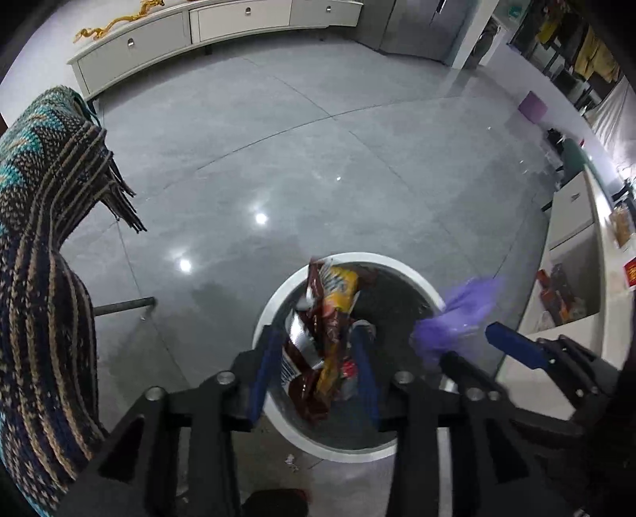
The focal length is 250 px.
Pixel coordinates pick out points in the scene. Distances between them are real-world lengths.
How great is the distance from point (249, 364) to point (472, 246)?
79.1 cm

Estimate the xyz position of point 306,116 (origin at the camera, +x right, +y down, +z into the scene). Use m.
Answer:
(-0.029, -0.538, 0.750)

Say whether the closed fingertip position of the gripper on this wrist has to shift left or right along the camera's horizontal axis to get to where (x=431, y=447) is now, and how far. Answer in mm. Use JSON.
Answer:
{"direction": "right", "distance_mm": 30}

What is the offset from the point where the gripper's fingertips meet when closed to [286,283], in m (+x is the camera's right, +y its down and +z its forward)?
(-0.031, -0.018, 0.129)

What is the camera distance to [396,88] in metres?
0.977

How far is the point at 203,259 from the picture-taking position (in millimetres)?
519

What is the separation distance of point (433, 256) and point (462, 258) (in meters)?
0.118

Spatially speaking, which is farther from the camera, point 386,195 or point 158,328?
point 386,195

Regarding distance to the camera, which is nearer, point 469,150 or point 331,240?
point 331,240

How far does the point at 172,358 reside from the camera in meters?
0.430

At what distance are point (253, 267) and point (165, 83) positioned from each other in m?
1.119

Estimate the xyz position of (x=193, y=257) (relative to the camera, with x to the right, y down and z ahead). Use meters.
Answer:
(-0.281, -0.023, 0.516)

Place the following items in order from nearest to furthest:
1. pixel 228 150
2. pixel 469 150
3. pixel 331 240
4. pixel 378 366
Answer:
1. pixel 378 366
2. pixel 331 240
3. pixel 228 150
4. pixel 469 150

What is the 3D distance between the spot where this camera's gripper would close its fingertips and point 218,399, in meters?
0.073

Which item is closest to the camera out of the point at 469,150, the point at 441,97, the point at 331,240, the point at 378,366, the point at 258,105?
the point at 378,366

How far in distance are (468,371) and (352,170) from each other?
0.668m

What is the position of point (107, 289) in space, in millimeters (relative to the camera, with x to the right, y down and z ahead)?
(-520, 55, 448)

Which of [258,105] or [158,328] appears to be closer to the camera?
[158,328]

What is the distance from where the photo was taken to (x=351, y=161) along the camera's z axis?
2.278 feet

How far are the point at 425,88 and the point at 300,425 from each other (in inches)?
65.03

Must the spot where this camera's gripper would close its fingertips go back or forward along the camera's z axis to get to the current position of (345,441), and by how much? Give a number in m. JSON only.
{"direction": "forward", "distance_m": 0.101}

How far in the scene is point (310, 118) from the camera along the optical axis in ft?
2.460

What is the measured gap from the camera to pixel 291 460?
36.8 centimetres

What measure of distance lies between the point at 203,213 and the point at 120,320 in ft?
1.120

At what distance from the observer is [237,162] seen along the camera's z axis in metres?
0.632

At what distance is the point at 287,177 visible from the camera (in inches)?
24.96

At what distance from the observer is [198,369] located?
434mm
